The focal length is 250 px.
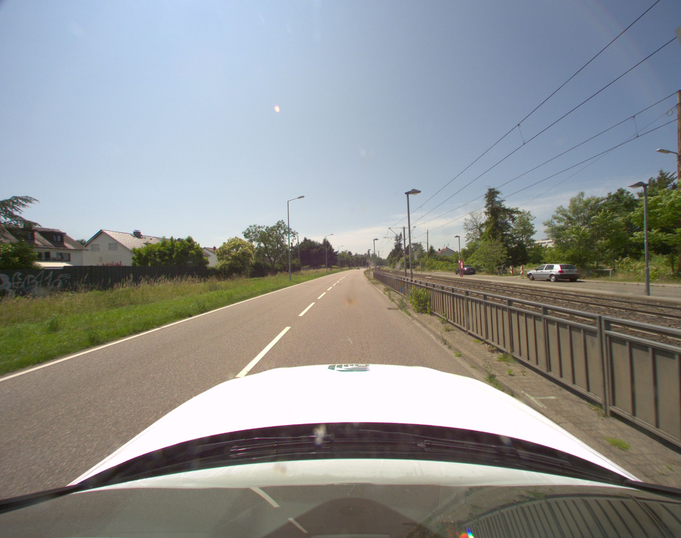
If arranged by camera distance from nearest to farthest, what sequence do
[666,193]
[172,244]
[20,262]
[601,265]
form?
[20,262], [666,193], [601,265], [172,244]

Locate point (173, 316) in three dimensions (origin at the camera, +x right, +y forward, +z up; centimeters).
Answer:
(-538, 798, -152)

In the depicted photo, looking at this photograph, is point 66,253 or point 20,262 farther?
point 66,253

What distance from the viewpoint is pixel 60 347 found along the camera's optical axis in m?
4.93

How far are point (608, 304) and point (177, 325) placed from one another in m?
13.6

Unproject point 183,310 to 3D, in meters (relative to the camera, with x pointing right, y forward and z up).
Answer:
(-5.44, 8.58, -1.44)

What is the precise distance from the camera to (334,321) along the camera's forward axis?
705cm

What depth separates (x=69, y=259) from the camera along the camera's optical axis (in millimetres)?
42506

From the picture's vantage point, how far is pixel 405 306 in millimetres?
9024

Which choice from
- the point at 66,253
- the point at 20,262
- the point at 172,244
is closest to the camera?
the point at 20,262

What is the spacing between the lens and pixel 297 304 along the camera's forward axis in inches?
409

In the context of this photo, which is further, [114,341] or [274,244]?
[274,244]

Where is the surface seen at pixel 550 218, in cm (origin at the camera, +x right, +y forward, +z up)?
(1826, 2268, 431)

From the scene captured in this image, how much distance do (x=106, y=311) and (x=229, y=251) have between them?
22904mm

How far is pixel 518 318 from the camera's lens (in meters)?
3.67

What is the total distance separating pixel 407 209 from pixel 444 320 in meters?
5.73

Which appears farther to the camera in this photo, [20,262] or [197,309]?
[20,262]

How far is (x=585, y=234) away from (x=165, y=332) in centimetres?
2782

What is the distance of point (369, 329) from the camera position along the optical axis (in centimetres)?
611

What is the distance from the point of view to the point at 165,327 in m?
6.84

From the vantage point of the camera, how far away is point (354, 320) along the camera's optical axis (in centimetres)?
718

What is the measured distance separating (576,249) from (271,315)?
25.3 meters

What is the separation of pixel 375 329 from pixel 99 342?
607 centimetres
